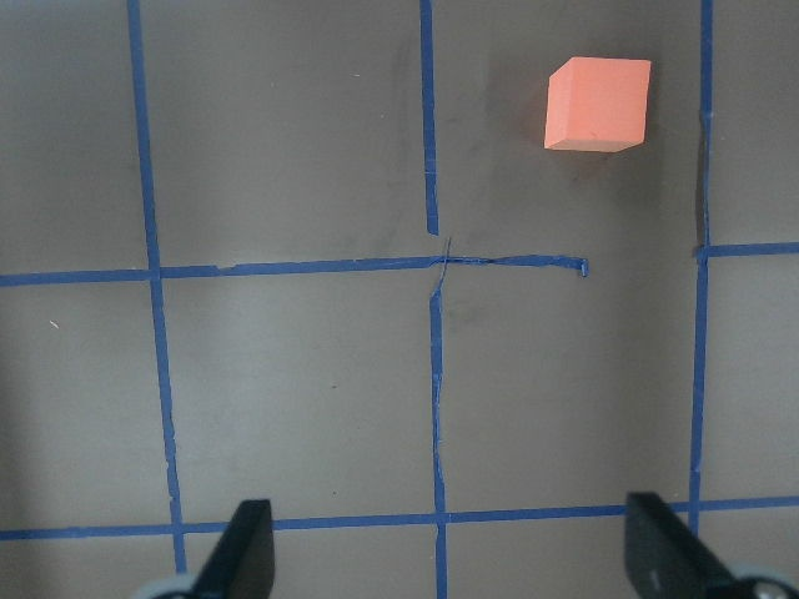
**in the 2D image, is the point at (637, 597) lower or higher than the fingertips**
lower

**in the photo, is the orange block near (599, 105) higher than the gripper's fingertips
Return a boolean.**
true

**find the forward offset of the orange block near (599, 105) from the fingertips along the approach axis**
roughly 11.5 inches

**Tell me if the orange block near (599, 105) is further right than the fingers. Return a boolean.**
true

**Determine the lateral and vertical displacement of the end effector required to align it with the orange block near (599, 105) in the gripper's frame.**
right by 5.2 inches; up by 6.9 inches

